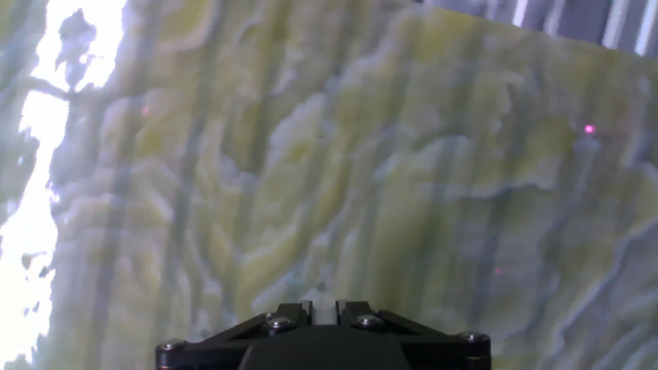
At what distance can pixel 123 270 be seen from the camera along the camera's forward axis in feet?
0.991

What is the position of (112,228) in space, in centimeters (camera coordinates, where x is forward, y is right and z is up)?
(30.0, -14.1, -3.1)

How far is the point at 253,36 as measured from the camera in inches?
11.30

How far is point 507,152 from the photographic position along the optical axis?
0.290 meters

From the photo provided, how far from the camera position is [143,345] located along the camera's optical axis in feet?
1.006

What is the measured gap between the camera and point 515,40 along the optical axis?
28.4cm

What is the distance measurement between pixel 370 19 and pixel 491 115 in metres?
0.096

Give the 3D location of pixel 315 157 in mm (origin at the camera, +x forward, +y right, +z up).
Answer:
(293, -11, 14)

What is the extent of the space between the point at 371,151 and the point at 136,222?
15.7 cm

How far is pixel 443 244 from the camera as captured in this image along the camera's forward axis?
0.296m

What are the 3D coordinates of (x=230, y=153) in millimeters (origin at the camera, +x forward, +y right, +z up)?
(294, -64, 17)

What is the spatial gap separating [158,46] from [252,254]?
142 mm

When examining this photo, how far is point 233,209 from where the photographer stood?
297mm

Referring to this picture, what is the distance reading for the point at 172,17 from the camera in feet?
0.942

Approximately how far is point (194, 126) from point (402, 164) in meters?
0.133

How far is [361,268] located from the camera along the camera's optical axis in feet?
0.982

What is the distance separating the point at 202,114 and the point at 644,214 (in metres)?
0.284
